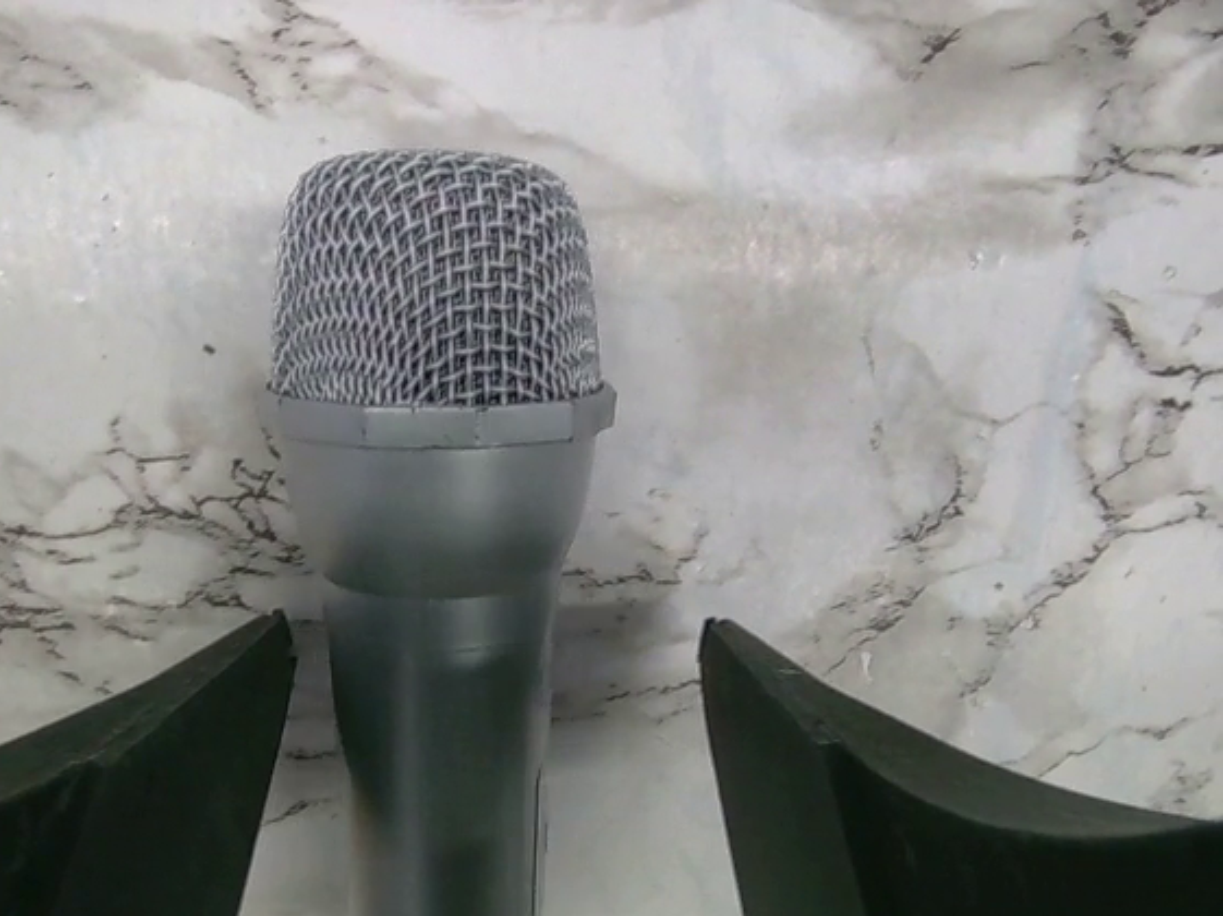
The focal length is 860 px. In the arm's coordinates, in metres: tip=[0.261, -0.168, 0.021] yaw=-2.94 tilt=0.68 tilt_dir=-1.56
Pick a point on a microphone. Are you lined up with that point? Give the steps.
Microphone: pixel (441, 391)
Where the gripper would land if lowered straight down: (494, 641)
Offset right in the image ≈ -0.010 m
Offset up in the image ≈ 0.044 m
Image right, in the arm's axes = (cos(yaw), sin(yaw)) = (cos(-2.94), sin(-2.94)) = (-0.980, -0.200)
Image up, in the arm's axes = (-sin(yaw), cos(yaw)) = (0.200, -0.980)
Move = offset right · image right + offset up · image up = -0.010 · (-0.980, -0.200) + 0.044 · (0.200, -0.980) = (0.019, -0.041) m
Goal = tip + move = (0.261, -0.168) + (0.019, -0.041) = (0.280, -0.209) m
Length of the move = √(0.019² + (-0.041)²) = 0.045 m
Lined up (within 0.02 m)? 0.045 ≥ 0.02, so no
